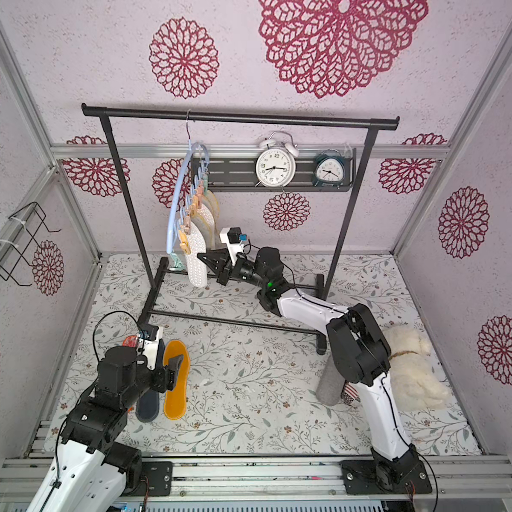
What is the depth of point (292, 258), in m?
1.23
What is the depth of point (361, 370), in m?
0.58
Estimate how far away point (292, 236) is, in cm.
124.1
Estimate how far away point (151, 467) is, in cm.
77.1
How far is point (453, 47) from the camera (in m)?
0.77
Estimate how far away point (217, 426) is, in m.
0.84
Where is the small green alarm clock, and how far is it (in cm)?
(330, 171), 91.5 cm
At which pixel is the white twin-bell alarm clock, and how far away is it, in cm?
(275, 164), 89.3 cm
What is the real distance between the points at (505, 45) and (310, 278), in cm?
77.0
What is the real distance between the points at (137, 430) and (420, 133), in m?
1.15
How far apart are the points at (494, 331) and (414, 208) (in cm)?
48.4
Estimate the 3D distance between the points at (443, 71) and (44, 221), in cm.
111.8
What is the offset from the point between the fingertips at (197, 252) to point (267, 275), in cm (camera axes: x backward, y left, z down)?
7.7, -17.8, 6.3
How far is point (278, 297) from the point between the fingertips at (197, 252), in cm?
24.9
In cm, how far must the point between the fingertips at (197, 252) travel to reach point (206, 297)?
29.3
